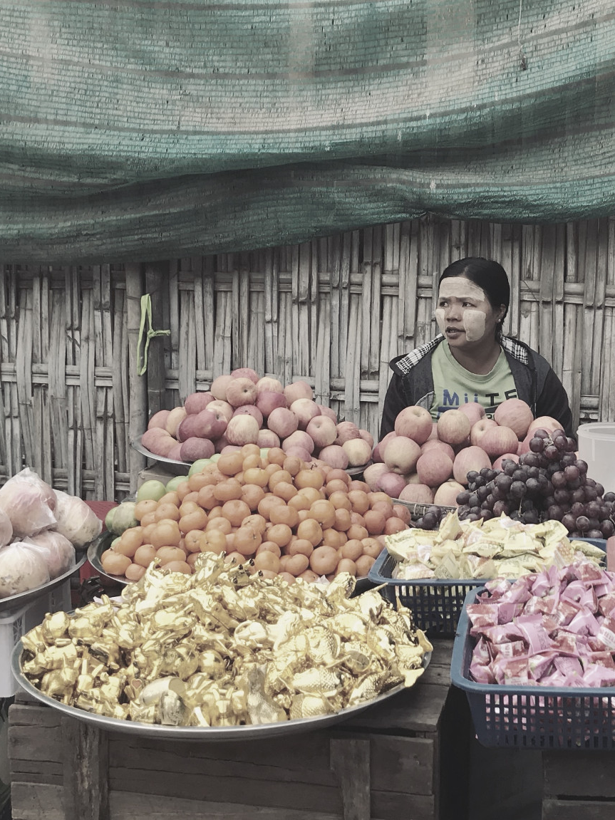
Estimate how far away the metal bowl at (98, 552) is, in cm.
259.2
